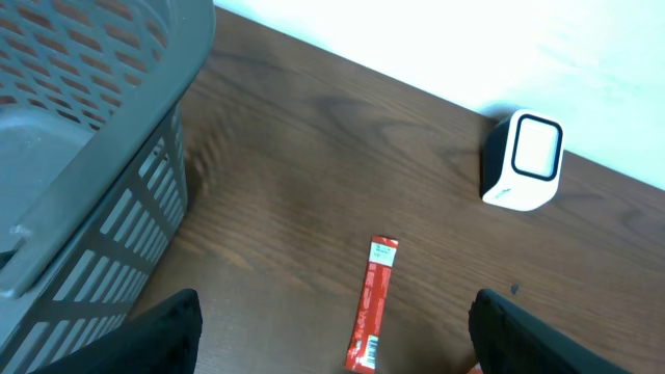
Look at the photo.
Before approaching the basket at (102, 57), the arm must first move 17 cm to the left and 5 cm up.
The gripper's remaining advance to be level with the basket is 19 cm.
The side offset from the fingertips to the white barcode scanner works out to 25 cm to the right.
